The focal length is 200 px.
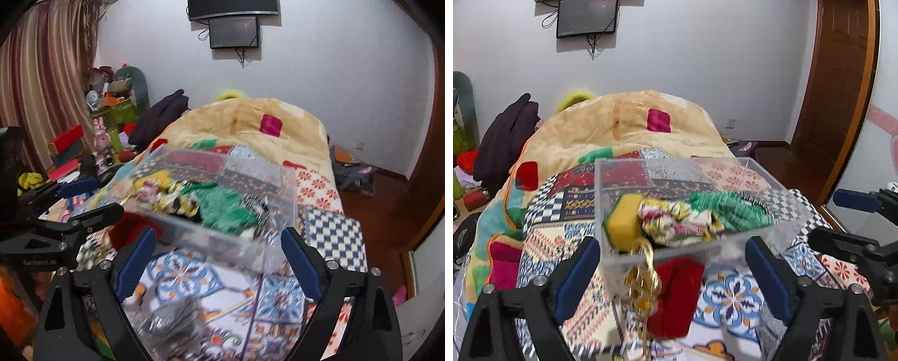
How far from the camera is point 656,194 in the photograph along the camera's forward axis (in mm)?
318

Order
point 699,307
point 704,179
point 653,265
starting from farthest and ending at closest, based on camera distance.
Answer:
point 704,179 → point 699,307 → point 653,265

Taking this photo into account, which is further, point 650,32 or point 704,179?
point 650,32

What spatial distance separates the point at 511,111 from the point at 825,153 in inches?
92.49

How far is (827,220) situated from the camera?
1.092 meters

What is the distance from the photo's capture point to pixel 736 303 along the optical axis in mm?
189

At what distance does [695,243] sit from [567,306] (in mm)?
119

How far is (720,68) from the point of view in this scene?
4.751 feet

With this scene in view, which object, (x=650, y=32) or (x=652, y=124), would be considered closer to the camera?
(x=652, y=124)

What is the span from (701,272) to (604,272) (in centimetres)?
8.9

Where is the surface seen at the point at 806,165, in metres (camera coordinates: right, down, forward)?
(1.394, -0.164, 1.843)

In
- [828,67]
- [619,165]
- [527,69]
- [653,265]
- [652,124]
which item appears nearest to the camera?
[653,265]

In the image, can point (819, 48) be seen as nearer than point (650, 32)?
No

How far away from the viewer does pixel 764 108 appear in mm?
1803

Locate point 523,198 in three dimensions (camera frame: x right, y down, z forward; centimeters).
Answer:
(-40.4, 4.7, 43.3)

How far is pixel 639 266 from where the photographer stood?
13.3cm

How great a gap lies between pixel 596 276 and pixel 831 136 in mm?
2107

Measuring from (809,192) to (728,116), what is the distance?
99.4cm

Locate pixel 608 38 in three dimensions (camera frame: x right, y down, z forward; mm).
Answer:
(-444, -962, 1077)

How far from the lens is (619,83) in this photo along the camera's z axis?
1298 millimetres

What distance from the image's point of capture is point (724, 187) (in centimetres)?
35.7

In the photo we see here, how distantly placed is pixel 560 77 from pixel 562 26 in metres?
0.377

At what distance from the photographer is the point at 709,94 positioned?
1563 mm
